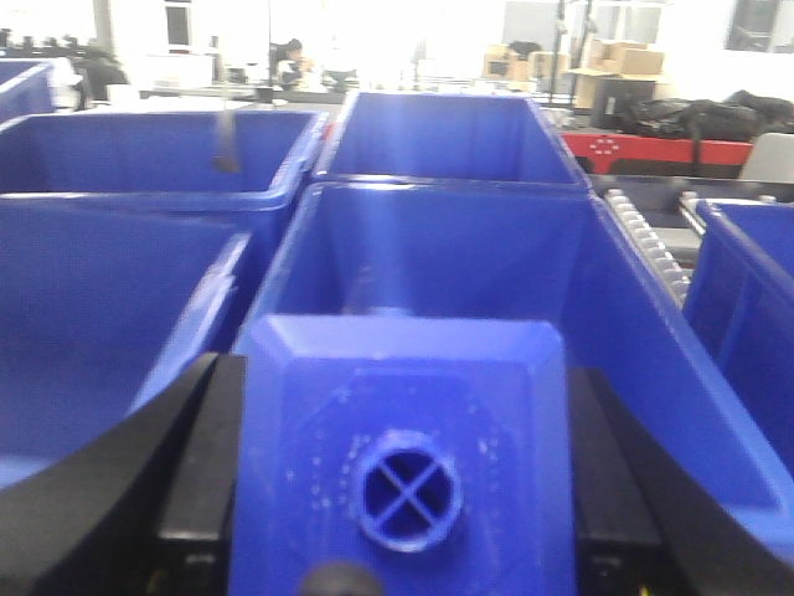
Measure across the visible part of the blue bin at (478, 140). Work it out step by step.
Real size: about 33.4 cm
Edge pixels: (331, 135), (562, 143)
Size in pixels = sqrt((562 - 331)^2 + (143 - 135)^2) = 231 px
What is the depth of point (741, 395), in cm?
62.9
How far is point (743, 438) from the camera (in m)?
0.382
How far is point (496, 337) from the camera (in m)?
0.085
